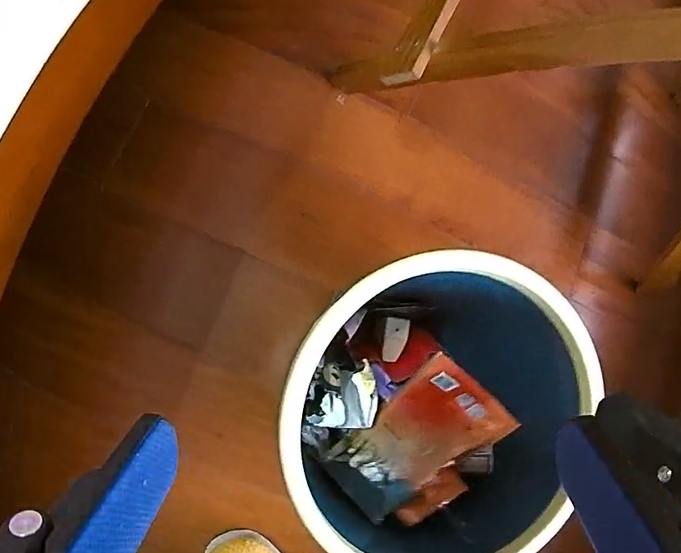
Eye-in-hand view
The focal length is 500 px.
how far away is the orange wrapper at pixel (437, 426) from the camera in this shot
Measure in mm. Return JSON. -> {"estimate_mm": 404}
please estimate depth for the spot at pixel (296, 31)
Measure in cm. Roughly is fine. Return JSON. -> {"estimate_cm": 58}
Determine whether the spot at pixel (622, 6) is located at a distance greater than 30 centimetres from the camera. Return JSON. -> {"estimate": true}
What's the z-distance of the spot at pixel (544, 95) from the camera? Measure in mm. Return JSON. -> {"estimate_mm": 642}
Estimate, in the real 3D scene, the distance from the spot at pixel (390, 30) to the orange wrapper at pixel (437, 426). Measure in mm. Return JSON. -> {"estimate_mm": 501}
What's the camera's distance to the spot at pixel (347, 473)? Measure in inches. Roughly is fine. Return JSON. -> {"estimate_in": 16}
